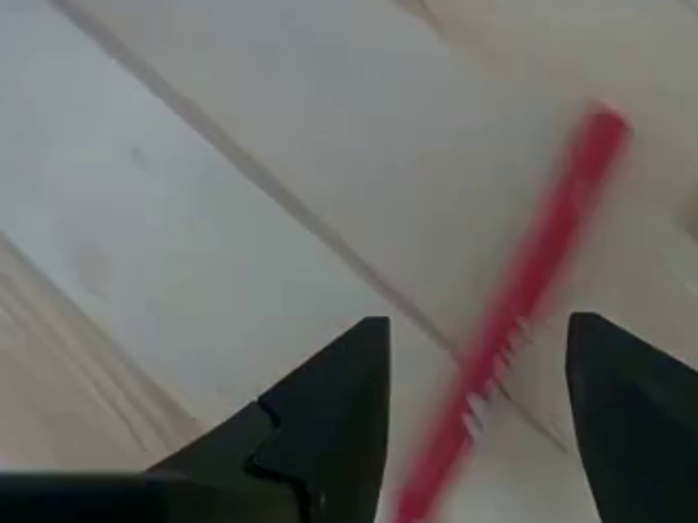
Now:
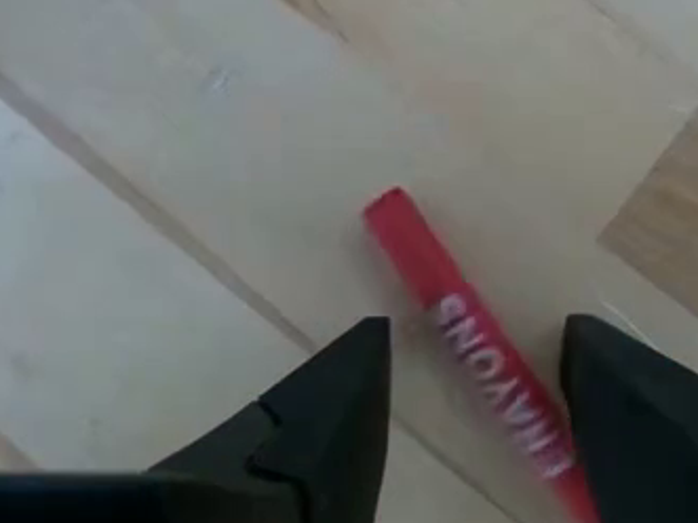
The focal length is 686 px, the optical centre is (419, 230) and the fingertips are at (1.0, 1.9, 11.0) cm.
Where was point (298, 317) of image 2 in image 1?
[401, 284]
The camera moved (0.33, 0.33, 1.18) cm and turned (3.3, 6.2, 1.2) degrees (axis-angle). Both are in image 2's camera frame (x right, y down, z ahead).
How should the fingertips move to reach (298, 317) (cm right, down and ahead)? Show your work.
Same point in image 1: (401, 284)
Lens distortion: small
Corrected for the turn = (401, 284) rotated by (-3.3, -6.2, -1.2) degrees = (327, 326)
Parallax in x = 327 - 298 = 29 px
Pixels from centre = 327 - 419 = -92 px
Depth = (focal length * move right - pixels from centre * move ahead) / parallax = (686 * 0.33 - (-92) * 1.18) / 29 = (226.38 - (-108.56)) / 29 = 334.94 / 29 = 11.5 cm
Right of the camera = (x - centre x) * depth / focal length = (298 - 419) * 11.5 / 686 = -2.0 cm
Down from the camera = (y - centre y) * depth / focal length = (317 - 230) * 11.5 / 686 = 1.5 cm
From the fingertips = (right, down, depth) - fingertips = (-2.0, 1.5, 11.5) - (1.0, 1.9, 11.0) = (-3.0, -0.4, 0.5) cm
Between the fingers? maybe
